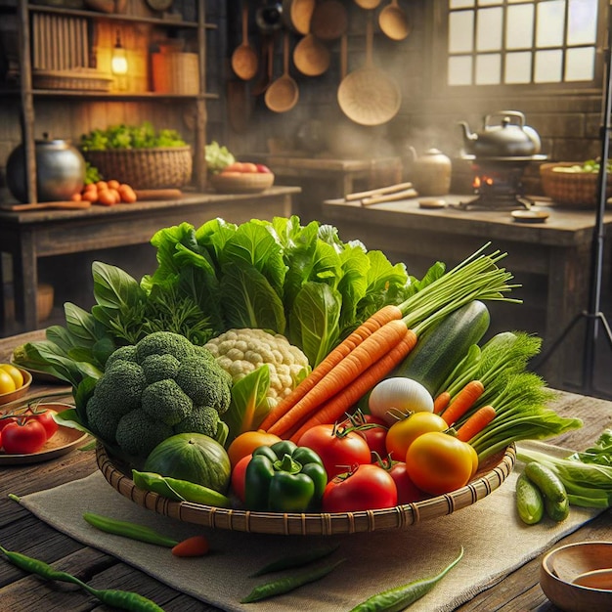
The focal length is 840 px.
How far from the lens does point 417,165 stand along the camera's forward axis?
4570mm

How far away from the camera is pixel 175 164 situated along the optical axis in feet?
16.0

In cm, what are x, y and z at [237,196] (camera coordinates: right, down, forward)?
(-40, -64, 495)

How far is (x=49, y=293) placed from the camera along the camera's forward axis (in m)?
4.49

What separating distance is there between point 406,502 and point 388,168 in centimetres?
439

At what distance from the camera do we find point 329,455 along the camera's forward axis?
1111 millimetres

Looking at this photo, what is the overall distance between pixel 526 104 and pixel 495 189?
105 centimetres

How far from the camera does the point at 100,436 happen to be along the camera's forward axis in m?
1.21

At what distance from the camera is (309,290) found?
151 cm

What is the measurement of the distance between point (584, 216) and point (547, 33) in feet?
5.10

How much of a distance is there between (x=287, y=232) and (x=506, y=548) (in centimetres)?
82

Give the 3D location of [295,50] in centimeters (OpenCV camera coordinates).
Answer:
(-7, -176, 583)

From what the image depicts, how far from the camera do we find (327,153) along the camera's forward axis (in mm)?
5668

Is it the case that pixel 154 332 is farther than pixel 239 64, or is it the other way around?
pixel 239 64

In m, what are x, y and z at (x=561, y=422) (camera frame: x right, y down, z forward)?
(0.37, 0.17, 1.23)

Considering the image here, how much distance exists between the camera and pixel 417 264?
4.53 m

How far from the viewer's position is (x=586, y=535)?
113 centimetres

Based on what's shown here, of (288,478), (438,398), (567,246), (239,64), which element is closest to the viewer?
(288,478)

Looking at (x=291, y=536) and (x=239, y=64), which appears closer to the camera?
(x=291, y=536)

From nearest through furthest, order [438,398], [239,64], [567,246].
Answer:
[438,398] < [567,246] < [239,64]

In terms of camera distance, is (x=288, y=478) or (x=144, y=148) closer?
(x=288, y=478)

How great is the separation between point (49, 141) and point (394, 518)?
3.80 m

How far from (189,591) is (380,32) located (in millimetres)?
5080
